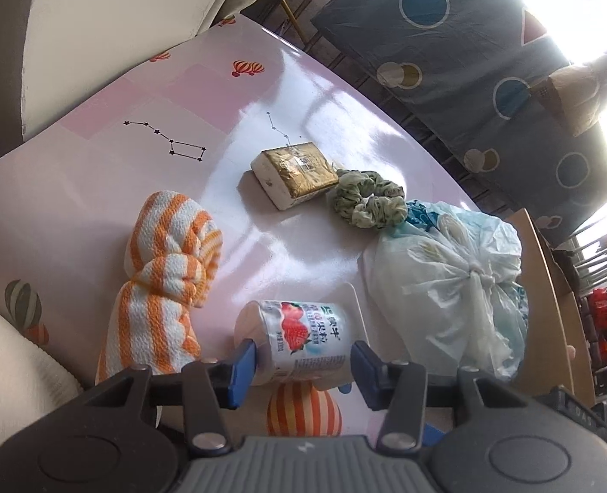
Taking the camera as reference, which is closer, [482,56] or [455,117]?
[482,56]

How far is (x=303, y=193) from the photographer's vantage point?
0.277 m

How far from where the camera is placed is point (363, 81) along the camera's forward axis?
4.489ft

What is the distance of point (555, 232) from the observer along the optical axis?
1426mm

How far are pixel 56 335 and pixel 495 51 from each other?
1560 mm

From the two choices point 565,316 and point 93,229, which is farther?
point 565,316

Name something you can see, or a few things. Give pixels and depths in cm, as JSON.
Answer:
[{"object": "yogurt cup", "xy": [301, 337], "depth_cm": 14.0}]

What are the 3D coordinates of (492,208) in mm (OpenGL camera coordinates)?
(1050, 230, -1567)

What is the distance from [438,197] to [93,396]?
54.0cm

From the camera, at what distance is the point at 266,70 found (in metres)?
0.394

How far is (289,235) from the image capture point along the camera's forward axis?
0.899 ft

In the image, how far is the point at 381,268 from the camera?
0.934 ft

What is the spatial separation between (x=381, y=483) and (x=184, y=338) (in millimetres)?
115

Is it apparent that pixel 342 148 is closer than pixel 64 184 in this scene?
No

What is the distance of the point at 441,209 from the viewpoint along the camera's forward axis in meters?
0.374

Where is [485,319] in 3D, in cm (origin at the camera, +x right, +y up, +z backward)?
(16.2, -6.2, -24.8)

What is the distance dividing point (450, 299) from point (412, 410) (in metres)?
0.220

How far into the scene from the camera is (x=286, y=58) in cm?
44.2
